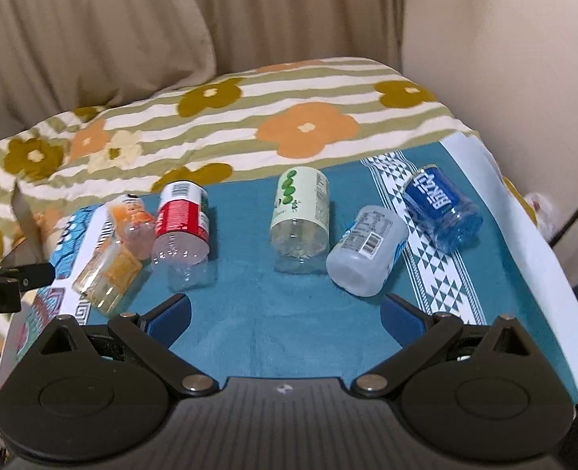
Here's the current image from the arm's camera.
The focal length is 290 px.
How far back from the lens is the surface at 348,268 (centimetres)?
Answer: Approx. 26.2 cm
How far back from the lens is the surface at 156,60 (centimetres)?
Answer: Approx. 109.8 cm
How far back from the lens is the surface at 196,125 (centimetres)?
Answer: Approx. 90.7 cm
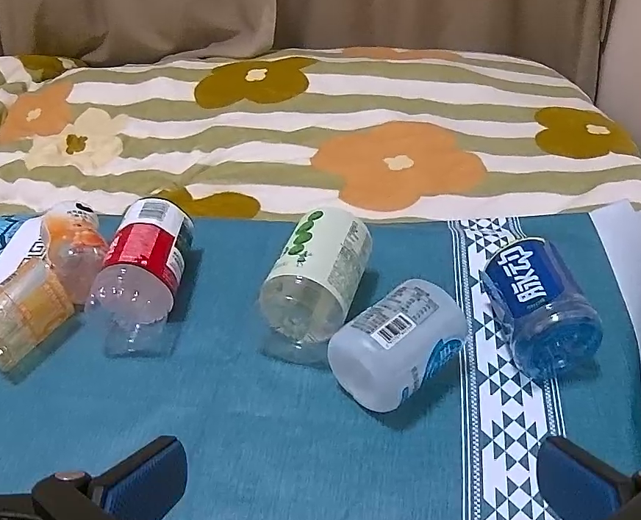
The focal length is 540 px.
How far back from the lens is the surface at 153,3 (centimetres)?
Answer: Approx. 136.8 cm
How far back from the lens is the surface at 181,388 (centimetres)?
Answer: Approx. 37.3 cm
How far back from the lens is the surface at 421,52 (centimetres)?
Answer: Approx. 132.6 cm
